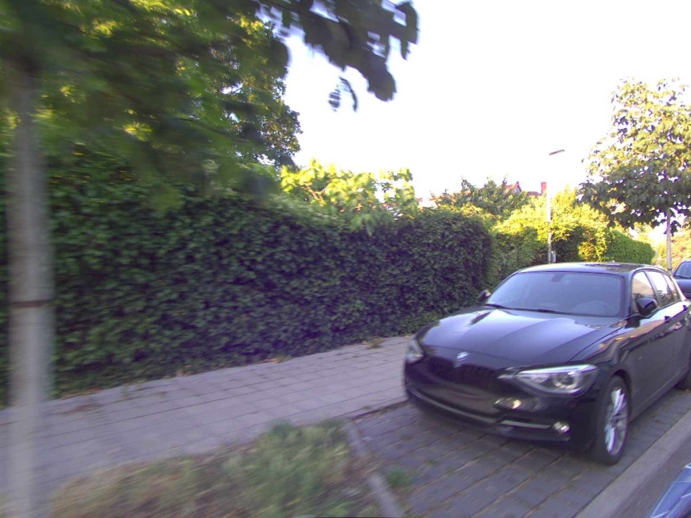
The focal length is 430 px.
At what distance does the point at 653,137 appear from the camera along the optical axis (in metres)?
8.45

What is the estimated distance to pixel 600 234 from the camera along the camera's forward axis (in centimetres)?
1490

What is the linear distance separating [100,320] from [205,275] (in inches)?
50.7

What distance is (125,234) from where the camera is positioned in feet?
16.4

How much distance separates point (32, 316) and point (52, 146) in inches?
103

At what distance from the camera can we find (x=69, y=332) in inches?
194

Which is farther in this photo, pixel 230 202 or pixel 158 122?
pixel 230 202

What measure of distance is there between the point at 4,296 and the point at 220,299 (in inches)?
90.0

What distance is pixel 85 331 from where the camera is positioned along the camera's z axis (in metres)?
4.98

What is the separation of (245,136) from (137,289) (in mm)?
3574

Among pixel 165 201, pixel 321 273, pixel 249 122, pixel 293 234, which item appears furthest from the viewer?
pixel 321 273

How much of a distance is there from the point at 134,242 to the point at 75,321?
111 cm

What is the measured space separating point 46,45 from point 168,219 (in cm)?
429

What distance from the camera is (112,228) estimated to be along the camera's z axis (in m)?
4.86

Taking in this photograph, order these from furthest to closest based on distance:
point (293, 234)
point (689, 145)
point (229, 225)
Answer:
point (689, 145) → point (293, 234) → point (229, 225)

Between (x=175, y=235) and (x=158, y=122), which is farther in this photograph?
(x=175, y=235)

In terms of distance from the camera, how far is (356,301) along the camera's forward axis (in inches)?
297

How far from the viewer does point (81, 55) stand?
1147 millimetres

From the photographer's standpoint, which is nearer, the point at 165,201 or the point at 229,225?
the point at 165,201

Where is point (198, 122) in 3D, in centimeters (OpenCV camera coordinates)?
(-83, -74, 241)

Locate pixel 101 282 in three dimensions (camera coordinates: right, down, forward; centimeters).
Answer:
(-282, 26, 501)

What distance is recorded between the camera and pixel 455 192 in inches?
827

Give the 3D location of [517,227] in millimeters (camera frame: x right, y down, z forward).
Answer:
(5470, -954, 13491)
